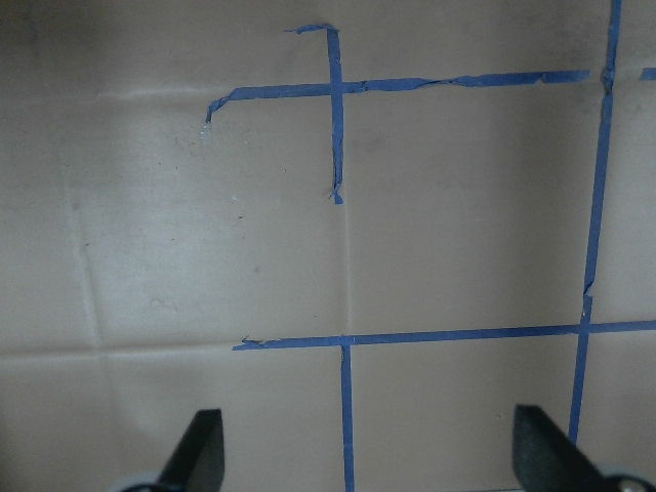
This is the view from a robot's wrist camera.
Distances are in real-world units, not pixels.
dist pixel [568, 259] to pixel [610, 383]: 14.9 centimeters
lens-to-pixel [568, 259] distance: 45.7 centimeters
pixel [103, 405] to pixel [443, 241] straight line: 38.6 centimeters
